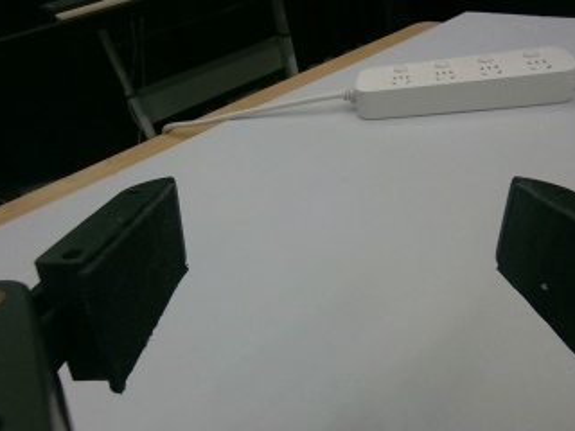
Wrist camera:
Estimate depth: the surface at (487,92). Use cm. 35.4 cm.
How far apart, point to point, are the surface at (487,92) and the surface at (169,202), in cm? 35.5 cm.
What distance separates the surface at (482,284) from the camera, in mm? 213 mm.
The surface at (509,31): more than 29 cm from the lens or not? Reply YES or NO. YES.
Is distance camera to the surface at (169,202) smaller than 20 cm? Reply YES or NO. YES.
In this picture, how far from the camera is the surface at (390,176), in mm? 315 mm.
